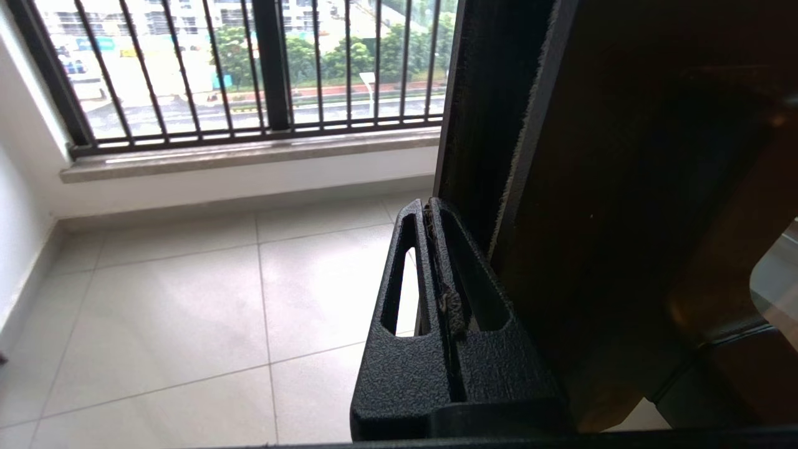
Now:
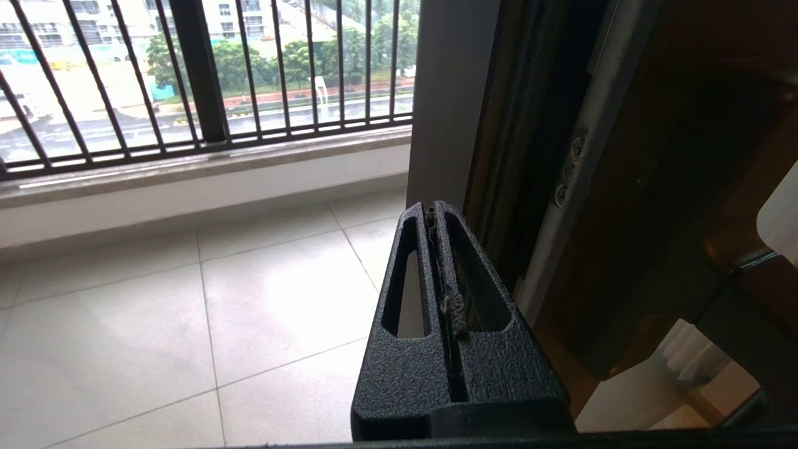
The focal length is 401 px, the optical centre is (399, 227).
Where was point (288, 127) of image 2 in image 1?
[349, 120]
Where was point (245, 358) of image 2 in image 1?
[296, 338]
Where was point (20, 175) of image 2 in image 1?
[108, 151]
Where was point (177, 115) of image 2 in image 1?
[246, 103]
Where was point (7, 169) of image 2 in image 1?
[98, 145]
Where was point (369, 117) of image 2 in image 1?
[428, 114]
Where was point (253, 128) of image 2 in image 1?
[316, 119]
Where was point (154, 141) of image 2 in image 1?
[225, 126]
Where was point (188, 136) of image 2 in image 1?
[256, 123]
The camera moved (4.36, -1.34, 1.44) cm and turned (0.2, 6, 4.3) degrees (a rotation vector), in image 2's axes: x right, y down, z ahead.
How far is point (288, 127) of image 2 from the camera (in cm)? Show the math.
In image 1: (349, 120)
Lens distortion: small
Without the rotation = (349, 120) rotated by (-0.2, -6, -4.3) degrees = (298, 125)
Parallax in x = 298 − 288 = 10 px
Pixels from centre = 298 − 399 = -101 px
Depth = (focal length × move right − pixels from centre × move ahead) / parallax = (401 × 4.36 − (-101) × 1.44) / 10 = (1748.36 − (-145.44)) / 10 = 1893.8 / 10 = 189.4 cm
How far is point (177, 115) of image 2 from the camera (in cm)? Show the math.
In image 1: (246, 103)
Lens distortion: small
Without the rotation = (246, 103) rotated by (-0.2, -6, -4.3) degrees = (186, 113)
Parallax in x = 186 − 177 = 9 px, too small to triangulate
Depth ≈ 170.2 cm
